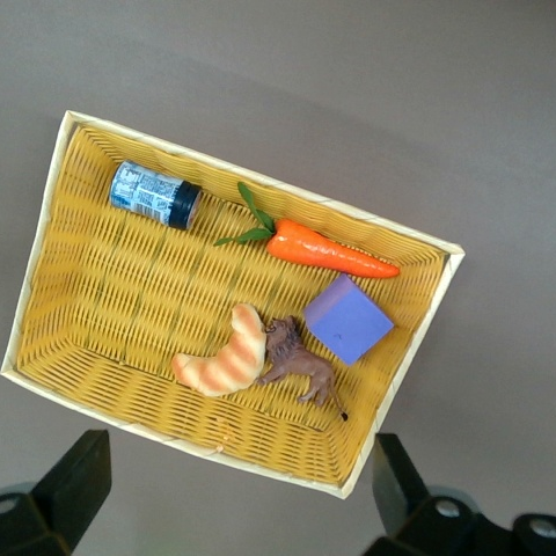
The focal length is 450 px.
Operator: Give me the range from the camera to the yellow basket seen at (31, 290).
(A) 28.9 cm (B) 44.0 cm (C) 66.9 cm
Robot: (B) 44.0 cm
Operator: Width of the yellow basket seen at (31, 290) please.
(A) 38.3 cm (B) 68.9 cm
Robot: (A) 38.3 cm
